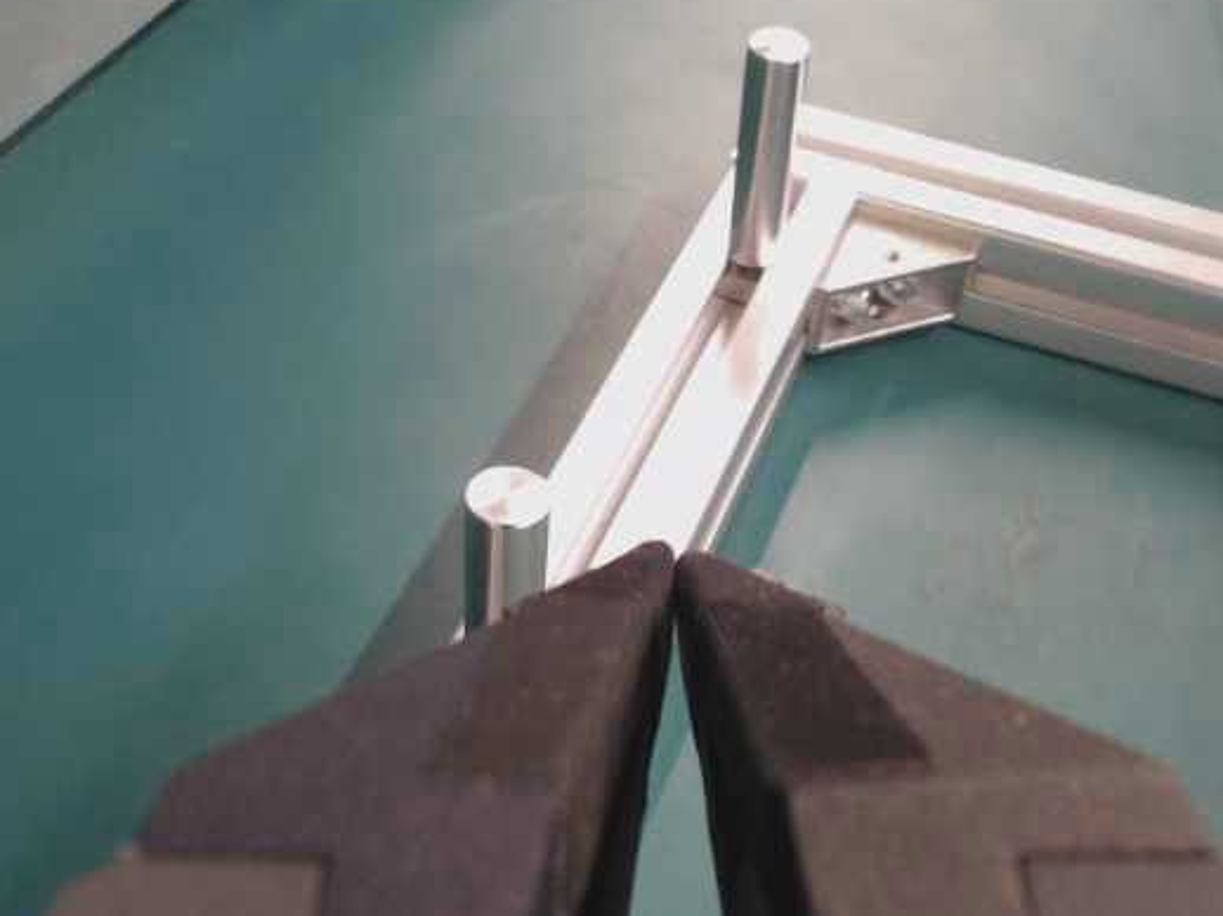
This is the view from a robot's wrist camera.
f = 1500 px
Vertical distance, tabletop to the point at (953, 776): 176 mm.
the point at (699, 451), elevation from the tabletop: 25 mm.
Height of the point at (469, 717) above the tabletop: 168 mm.
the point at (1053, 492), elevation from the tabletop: 0 mm.
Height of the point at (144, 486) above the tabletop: 0 mm.
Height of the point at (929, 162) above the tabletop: 32 mm.
